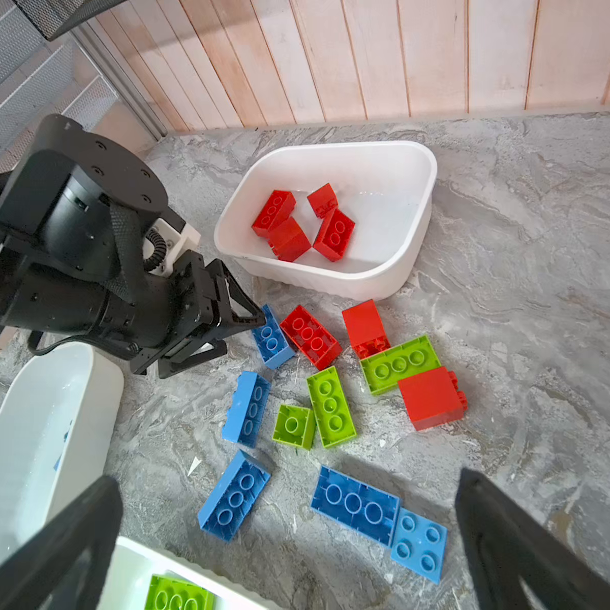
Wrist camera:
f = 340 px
sideways alignment to the loose legos @ (x=330, y=407) = 4.6 centimetres to the right
the loose legos @ (x=330, y=407) ahead of fingertips along the tool axis = 17.8 centimetres
